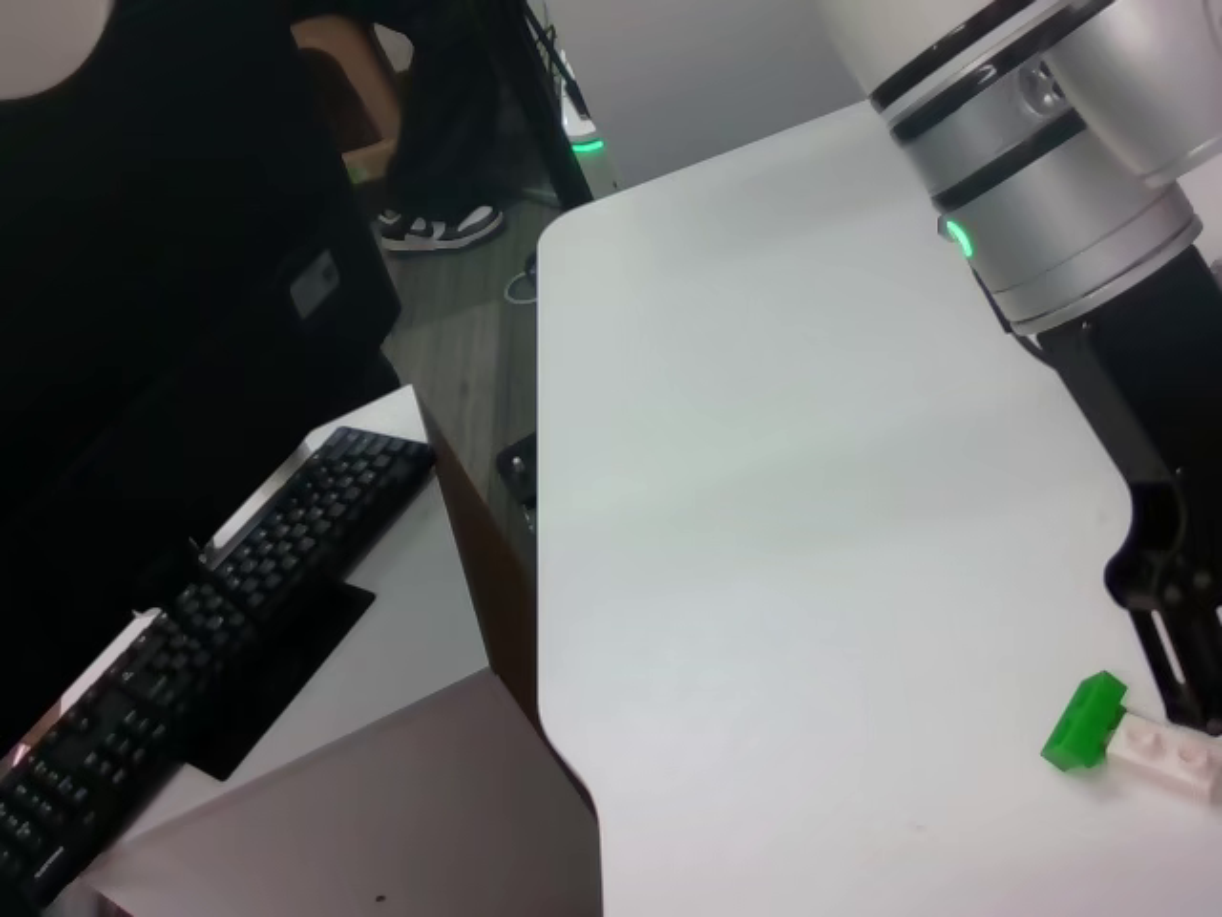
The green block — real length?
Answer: 3.4 centimetres.
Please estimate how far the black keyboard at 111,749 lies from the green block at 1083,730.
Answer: 66.2 centimetres.
